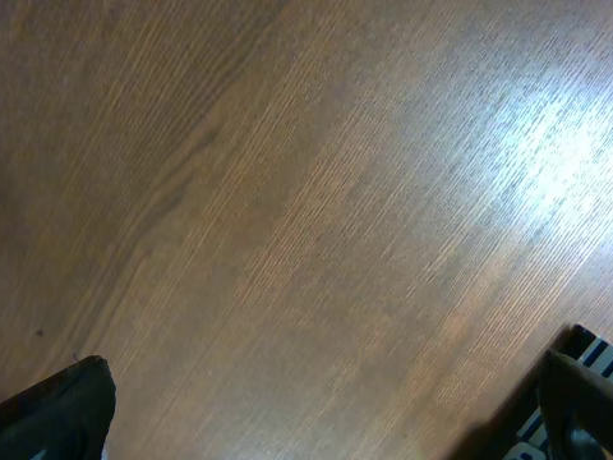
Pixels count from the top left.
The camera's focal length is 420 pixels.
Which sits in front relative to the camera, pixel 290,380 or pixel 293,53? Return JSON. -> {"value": "pixel 293,53"}
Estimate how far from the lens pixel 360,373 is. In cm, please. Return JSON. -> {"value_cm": 33.3}
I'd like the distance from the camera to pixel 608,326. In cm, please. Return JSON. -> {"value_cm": 33.4}
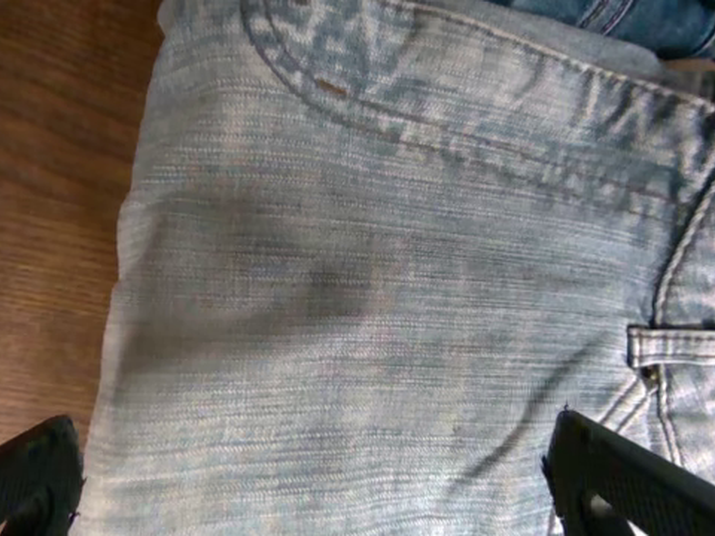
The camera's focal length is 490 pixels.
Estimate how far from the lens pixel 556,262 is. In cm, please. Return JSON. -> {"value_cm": 14.4}
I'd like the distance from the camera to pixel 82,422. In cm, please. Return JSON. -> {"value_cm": 13.0}
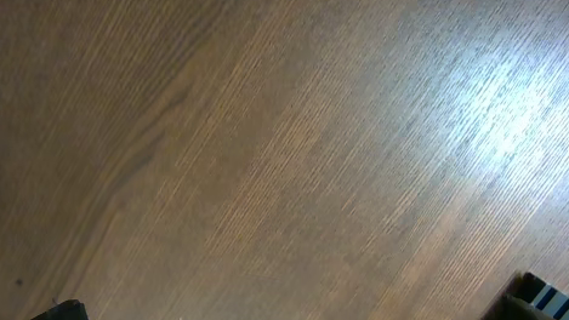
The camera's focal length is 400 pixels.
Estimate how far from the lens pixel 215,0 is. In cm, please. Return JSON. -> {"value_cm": 27.2}
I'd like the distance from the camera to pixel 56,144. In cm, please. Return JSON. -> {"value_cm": 28.0}
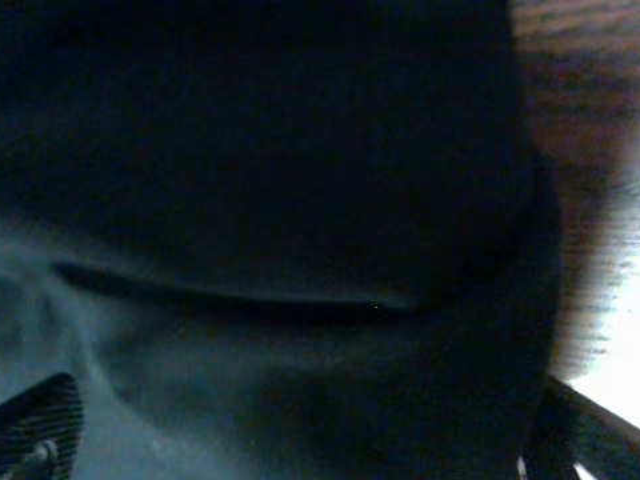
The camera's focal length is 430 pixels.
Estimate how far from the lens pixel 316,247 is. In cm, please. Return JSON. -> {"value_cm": 9.6}
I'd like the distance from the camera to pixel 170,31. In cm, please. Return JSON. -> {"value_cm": 9.2}
